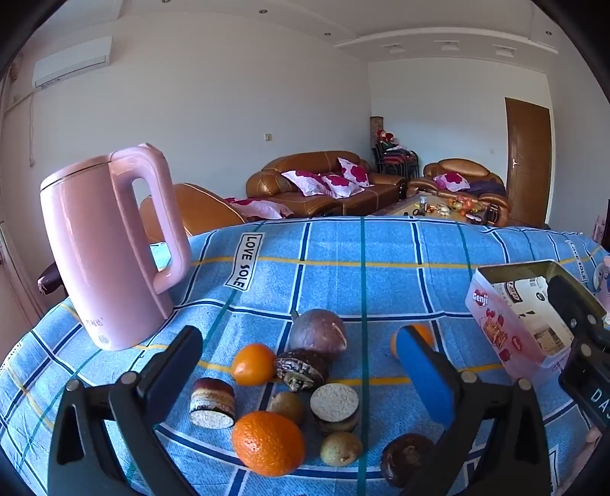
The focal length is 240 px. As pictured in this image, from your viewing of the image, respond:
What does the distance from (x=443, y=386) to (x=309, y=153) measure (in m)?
2.94

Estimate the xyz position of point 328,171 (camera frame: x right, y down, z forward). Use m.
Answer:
(0.368, -1.106, 2.710)

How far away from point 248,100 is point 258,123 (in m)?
0.30

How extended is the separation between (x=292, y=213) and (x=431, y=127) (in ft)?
10.99

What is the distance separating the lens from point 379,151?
3.45 meters

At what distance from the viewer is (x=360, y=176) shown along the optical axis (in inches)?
110.30

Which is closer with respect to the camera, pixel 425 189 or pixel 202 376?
pixel 202 376

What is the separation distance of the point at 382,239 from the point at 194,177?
2.13m

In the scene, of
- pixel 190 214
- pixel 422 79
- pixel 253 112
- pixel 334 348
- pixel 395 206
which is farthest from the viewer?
pixel 422 79

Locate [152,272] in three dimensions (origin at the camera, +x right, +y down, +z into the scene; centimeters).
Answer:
(-17.2, 1.4, 23.7)

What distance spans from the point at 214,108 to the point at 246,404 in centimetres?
246.9

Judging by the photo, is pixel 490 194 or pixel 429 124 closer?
pixel 490 194

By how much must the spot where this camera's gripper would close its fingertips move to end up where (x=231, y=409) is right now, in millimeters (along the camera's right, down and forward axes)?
(-47, 70, 5)

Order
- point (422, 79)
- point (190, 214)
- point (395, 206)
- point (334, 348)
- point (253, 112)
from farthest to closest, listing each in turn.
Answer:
point (422, 79), point (253, 112), point (395, 206), point (190, 214), point (334, 348)

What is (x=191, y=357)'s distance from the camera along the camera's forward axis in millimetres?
89

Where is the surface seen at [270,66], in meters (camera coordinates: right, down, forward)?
(-0.327, -2.338, 2.064)

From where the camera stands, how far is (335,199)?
6.781 ft

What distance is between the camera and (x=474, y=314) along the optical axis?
204mm

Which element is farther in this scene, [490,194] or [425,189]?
[425,189]

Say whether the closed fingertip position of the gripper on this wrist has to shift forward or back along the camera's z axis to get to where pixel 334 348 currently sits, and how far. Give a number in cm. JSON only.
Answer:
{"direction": "forward", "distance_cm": 4.0}

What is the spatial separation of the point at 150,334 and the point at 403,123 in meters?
4.57

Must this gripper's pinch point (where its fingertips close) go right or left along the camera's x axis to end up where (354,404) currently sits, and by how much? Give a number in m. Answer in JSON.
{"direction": "right", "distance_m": 0.036}

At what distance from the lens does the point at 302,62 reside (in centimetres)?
233.7

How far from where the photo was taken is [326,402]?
0.425ft

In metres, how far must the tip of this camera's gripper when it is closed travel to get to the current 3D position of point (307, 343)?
0.05

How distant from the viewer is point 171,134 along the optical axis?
5.408 feet

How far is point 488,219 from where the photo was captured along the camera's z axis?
219.7cm
